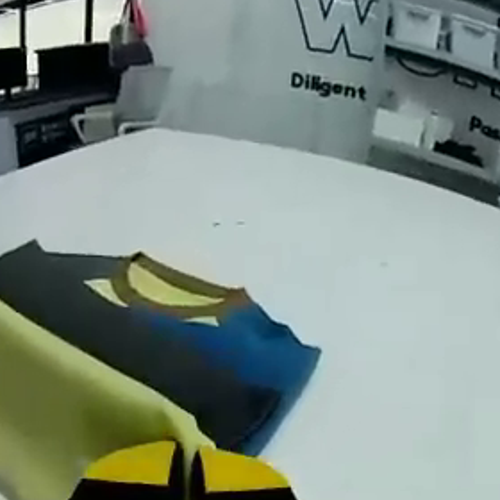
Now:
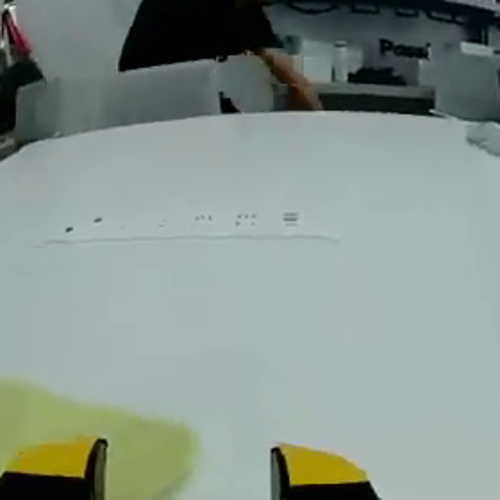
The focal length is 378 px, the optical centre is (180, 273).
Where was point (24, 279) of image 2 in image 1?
[184, 253]
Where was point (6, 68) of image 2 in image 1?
[120, 44]
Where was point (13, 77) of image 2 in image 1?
[125, 54]
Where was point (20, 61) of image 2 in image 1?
[135, 41]
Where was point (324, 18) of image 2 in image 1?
[427, 82]
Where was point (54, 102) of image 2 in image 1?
[162, 92]
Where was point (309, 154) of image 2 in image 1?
[399, 218]
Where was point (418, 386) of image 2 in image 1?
[449, 389]
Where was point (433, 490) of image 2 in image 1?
[450, 443]
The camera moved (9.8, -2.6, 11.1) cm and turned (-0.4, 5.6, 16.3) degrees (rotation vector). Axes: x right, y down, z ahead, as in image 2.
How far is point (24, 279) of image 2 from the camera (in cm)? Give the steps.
In image 1: (184, 253)
Lens distortion: too large to triangulate
Depth ≈ 32.2 cm
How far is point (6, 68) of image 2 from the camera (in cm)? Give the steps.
In image 1: (120, 44)
Lens distortion: too large to triangulate
Depth ≈ 206.7 cm
